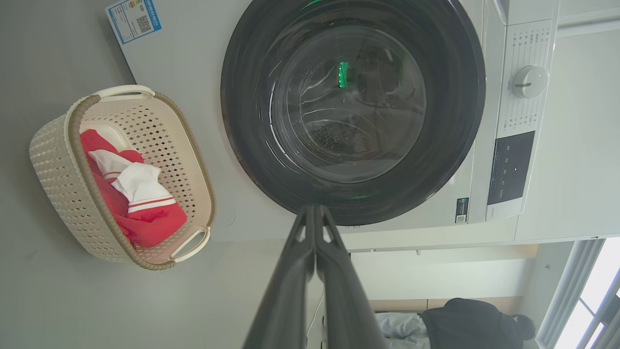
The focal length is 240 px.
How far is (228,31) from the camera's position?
42.8cm

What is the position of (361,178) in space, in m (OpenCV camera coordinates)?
(0.109, -0.013, 0.521)

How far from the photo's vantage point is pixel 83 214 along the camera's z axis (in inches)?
12.02

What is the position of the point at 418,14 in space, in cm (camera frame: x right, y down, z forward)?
(16.3, -26.1, 35.7)

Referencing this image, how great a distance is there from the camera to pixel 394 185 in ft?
1.61

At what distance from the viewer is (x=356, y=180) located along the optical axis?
522mm

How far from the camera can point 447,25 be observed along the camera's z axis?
35.0cm

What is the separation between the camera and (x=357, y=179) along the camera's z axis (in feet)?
1.71

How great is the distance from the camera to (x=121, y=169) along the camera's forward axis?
35.5cm

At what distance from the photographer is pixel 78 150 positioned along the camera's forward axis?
26.9 centimetres

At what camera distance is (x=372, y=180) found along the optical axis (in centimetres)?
51.3
